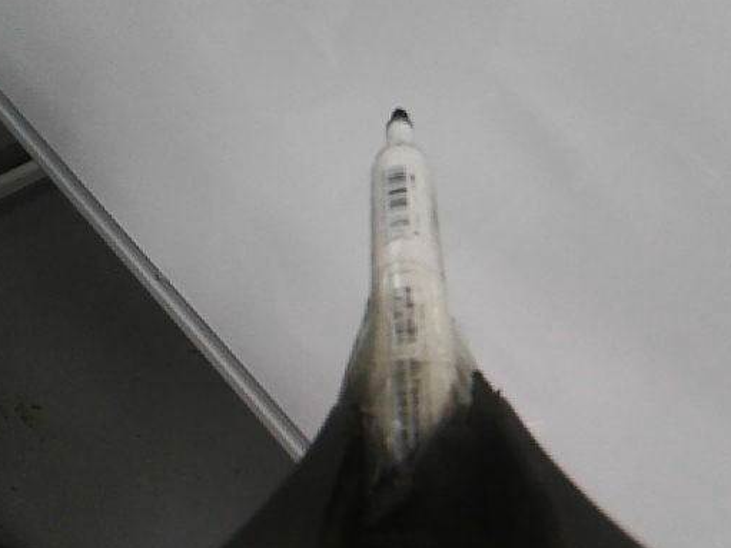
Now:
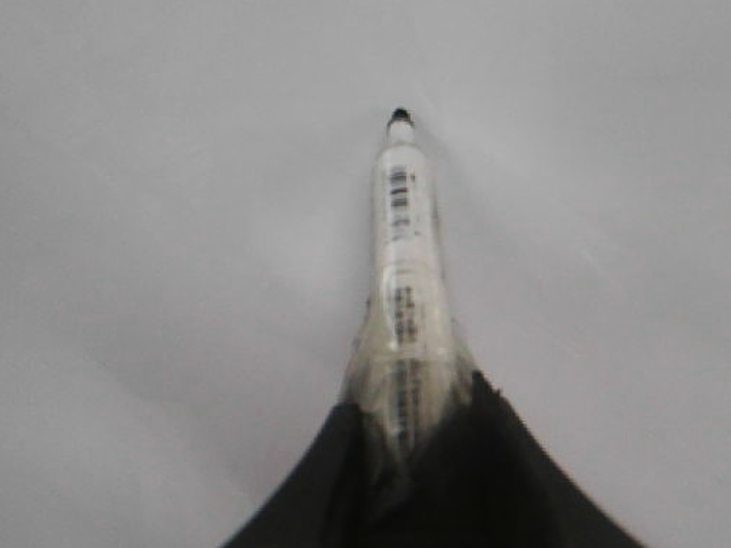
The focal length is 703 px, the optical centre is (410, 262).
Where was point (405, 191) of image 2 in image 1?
moved
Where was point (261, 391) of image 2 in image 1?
[401, 14]
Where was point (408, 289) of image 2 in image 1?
moved
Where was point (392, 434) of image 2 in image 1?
on the gripper
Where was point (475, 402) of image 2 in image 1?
on the gripper
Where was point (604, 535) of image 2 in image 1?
on the gripper
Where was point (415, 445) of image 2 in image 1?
on the gripper
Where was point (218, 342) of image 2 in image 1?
out of view
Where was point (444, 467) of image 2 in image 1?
on the gripper
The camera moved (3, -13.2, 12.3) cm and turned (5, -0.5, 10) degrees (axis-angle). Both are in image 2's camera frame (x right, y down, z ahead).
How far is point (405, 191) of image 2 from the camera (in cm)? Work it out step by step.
Same point in image 1: it moved, so can't triangulate
Estimated depth ≈ 19.9 cm
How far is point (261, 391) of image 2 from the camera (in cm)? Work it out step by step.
Same point in image 1: (401, 14)
Lens distortion: small
Corrected for the turn = (401, 14) rotated by (-5, 0.5, -10) degrees = (371, 85)
Disparity in y = 85 − 391 = -306 px
Pixels from centre = 85 − 262 = -177 px
Depth = (focal length × move down − pixels from centre × move ahead) / disparity = (703 × (-13.2) − (-177) × 12.3) / (-306) = (-9279.6 − (-2177.1)) / (-306) = -7102.5 / (-306) = 23.2 cm
